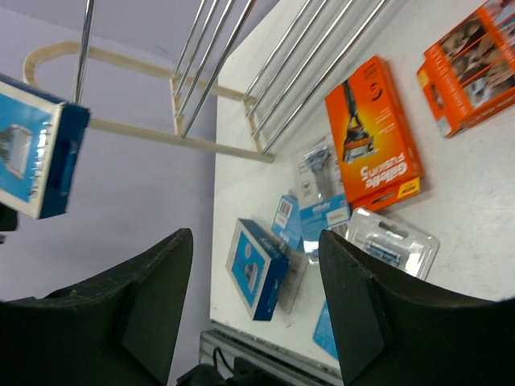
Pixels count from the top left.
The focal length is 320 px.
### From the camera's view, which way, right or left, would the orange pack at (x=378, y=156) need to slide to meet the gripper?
left

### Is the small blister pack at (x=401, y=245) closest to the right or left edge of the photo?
right

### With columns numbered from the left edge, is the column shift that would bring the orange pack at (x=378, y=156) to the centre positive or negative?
negative

